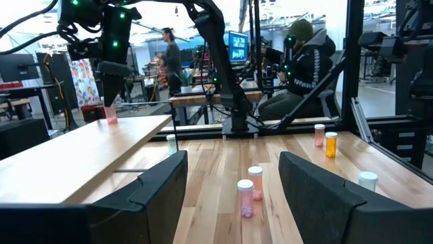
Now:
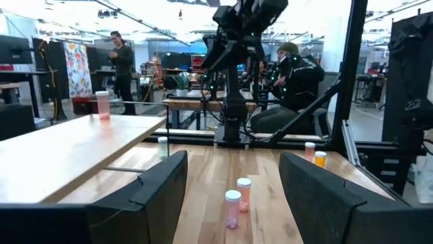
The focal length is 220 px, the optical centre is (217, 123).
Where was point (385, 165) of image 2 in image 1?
[400, 139]
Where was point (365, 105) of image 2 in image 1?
[375, 80]
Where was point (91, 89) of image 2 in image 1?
[98, 96]
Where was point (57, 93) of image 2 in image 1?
[66, 103]
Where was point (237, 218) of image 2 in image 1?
[251, 207]
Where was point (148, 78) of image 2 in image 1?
[152, 79]
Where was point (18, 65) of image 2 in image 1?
[26, 81]
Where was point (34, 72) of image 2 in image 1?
[42, 86]
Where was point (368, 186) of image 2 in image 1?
[383, 162]
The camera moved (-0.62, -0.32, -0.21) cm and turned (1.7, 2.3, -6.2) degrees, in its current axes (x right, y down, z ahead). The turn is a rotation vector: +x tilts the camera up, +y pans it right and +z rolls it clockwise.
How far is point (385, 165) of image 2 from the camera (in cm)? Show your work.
In image 1: (400, 139)
Lens distortion: small
Without the rotation = (400, 139) rotated by (-1.7, -2.3, 6.2) degrees = (383, 164)
Parallax in x = 383 - 385 = -2 px, too small to triangulate
Depth ≈ 73.6 cm
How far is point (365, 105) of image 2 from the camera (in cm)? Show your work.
In image 1: (375, 80)
Lens distortion: small
Without the rotation = (375, 80) rotated by (-1.7, -2.3, 6.2) degrees = (365, 104)
Parallax in y = 104 - 105 = -1 px, too small to triangulate
Depth ≈ 493.5 cm
